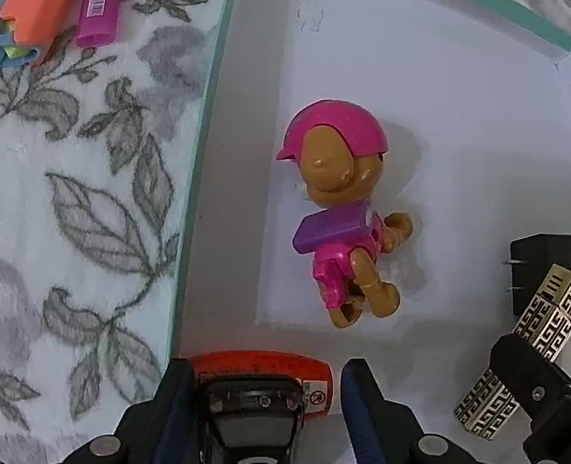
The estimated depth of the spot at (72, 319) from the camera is 139 mm.
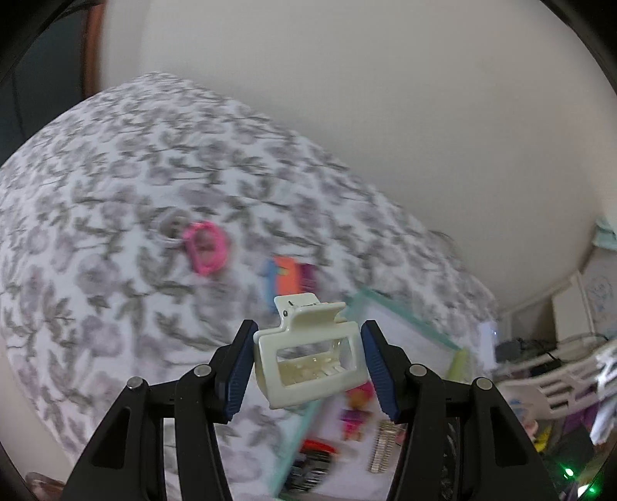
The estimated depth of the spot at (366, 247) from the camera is 390 mm.
